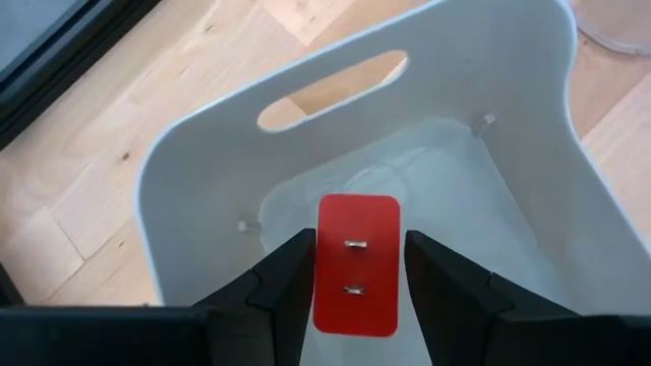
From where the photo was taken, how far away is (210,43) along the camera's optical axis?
20.2cm

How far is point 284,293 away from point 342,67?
0.075m

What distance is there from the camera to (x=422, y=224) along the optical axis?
0.533 feet

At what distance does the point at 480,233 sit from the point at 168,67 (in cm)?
20.2

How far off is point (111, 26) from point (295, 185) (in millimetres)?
158

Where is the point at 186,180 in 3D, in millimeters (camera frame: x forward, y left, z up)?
(123, 53, 2)

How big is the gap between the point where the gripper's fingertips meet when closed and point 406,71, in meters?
0.066

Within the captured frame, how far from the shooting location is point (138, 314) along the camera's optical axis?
0.035m

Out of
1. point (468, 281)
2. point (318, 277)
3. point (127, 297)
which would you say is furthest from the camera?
point (127, 297)

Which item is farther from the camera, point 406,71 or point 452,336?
point 406,71

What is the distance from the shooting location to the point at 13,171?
0.668ft

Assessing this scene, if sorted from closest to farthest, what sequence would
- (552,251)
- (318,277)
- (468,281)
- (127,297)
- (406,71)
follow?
(468,281)
(318,277)
(406,71)
(552,251)
(127,297)

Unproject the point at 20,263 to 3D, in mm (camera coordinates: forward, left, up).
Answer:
(191, 180, -45)

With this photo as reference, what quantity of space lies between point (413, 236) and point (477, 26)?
0.241ft

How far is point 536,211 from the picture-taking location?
145 millimetres

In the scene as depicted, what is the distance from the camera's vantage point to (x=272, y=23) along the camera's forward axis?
198 mm

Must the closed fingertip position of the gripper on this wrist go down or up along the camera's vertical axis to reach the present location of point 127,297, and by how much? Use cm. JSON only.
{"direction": "down", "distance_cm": 4.1}

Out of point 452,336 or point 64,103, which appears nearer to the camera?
point 452,336

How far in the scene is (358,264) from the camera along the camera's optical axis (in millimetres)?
103

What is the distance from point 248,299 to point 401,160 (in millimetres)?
125

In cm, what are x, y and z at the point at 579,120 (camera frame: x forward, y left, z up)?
(16.3, -12.5, 3.3)

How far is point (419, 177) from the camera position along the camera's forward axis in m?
0.166

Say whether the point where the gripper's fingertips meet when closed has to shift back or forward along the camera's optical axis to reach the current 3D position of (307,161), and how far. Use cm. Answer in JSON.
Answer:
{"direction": "forward", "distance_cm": 5.9}

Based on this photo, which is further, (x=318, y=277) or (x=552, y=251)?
(x=552, y=251)

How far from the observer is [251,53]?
0.196m

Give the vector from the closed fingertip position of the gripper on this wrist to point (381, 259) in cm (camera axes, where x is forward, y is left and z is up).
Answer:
(-0.8, -0.6, -0.4)

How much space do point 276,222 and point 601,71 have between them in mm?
183
